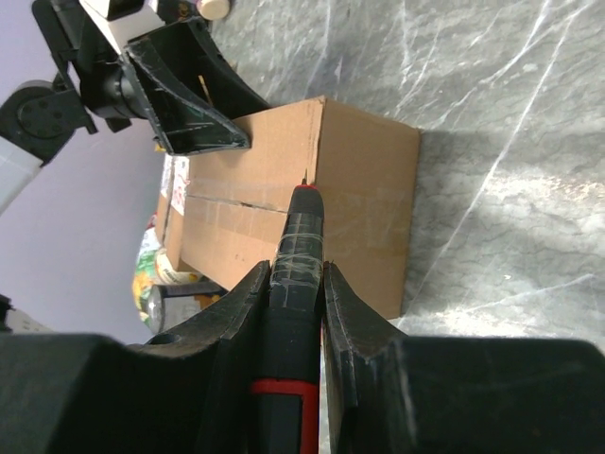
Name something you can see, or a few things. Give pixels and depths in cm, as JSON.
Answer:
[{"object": "utility knife", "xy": [295, 274], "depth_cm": 13.1}]

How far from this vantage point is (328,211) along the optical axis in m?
0.252

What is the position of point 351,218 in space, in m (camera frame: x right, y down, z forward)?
(0.029, -0.005, 0.264)

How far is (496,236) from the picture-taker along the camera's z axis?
0.821 ft

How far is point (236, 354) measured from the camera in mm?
80

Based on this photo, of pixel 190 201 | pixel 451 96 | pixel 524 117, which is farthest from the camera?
pixel 190 201

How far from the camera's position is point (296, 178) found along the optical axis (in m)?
0.262

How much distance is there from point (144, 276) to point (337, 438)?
0.645 m

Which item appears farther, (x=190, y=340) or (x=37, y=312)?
(x=37, y=312)

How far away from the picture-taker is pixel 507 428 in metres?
0.029

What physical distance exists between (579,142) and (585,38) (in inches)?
2.39

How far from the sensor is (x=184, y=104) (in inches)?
12.89

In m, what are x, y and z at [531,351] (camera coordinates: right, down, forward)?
(0.020, 0.011, 0.033)

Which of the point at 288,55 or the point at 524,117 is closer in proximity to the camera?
the point at 524,117

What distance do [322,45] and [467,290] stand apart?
0.312 m

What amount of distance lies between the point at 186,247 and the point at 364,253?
26.7 centimetres

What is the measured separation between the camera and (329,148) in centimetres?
24.8

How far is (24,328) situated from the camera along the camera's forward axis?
0.443 meters
